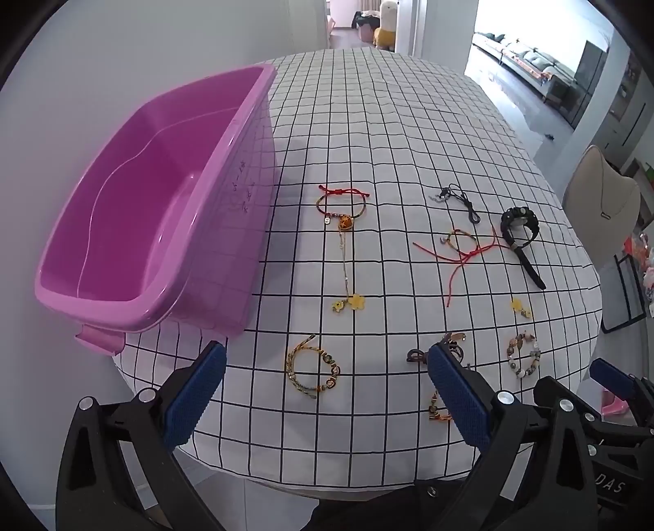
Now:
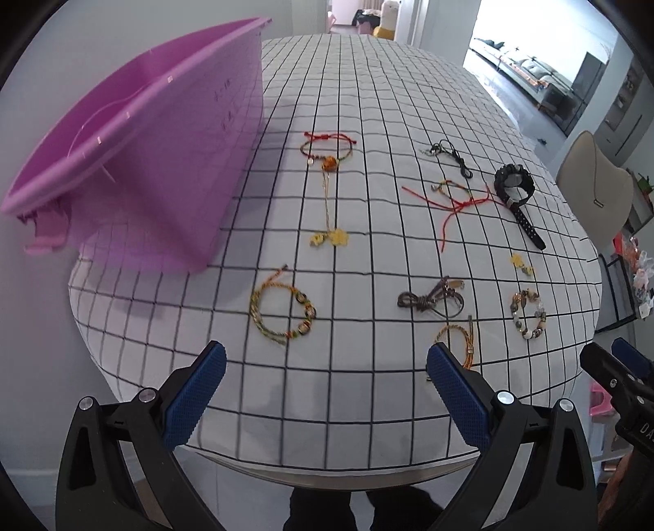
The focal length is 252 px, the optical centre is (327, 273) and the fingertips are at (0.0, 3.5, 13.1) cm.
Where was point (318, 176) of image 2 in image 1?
[335, 237]
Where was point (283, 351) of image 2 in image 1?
[314, 402]
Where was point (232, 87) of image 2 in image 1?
[246, 165]
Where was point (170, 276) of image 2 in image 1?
[209, 337]
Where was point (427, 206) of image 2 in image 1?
[436, 261]
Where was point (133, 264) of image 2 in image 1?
[174, 328]
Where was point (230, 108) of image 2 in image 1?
[246, 184]
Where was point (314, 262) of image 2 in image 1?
[336, 326]
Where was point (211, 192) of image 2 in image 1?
[236, 258]
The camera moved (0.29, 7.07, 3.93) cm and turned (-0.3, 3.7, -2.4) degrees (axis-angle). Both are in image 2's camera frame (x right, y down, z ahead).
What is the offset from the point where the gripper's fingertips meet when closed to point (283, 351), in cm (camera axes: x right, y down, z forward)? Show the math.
Same point in image 1: (314, 402)
Lens distortion: too large to triangulate
Depth by eye: about 21.1 cm
Right of the camera: about -3.8 cm
Down from the camera: about 6.9 cm
Offset = (right, down, depth) - fingertips = (-3.8, 6.9, 21.1) - (0.0, 3.5, 13.1) = (-3.8, 3.4, 8.0) cm
Between the fingers? no
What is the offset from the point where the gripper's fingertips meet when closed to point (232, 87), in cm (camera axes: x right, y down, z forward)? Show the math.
Same point in image 1: (246, 165)
Lens distortion: too large to triangulate
Depth by eye: about 18.4 cm
Right of the camera: about -9.4 cm
Down from the camera: about -18.4 cm
Offset = (right, down, depth) - fingertips = (-9.4, -18.4, 18.4) - (0.0, 3.5, 13.1) = (-9.4, -21.9, 5.3) cm
Between the fingers? no
